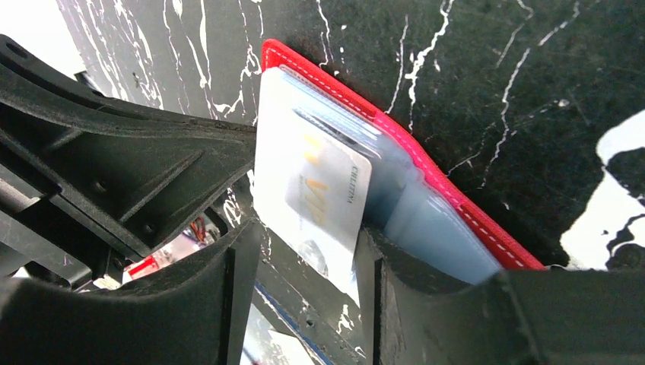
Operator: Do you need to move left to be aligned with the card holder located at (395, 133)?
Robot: No.
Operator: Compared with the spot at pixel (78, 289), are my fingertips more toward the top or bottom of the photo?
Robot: Top.
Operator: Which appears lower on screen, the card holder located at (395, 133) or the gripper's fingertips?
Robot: The gripper's fingertips.
